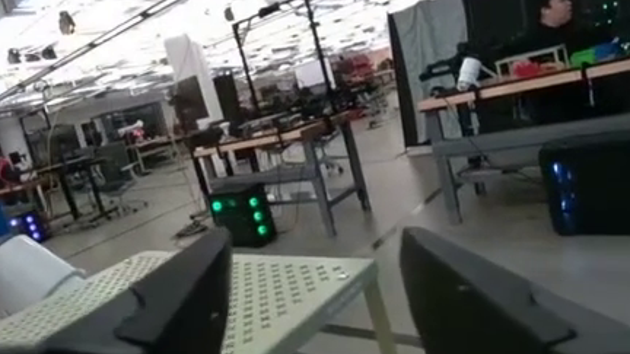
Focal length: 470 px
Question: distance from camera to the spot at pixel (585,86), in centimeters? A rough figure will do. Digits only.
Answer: 260

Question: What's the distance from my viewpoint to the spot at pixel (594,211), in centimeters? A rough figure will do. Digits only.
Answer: 253

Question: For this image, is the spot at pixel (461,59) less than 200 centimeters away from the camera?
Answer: No

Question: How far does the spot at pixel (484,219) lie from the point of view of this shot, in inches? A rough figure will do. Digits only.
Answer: 124

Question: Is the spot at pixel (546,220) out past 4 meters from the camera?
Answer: No

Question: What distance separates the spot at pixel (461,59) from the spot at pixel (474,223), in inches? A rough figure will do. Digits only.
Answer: 41

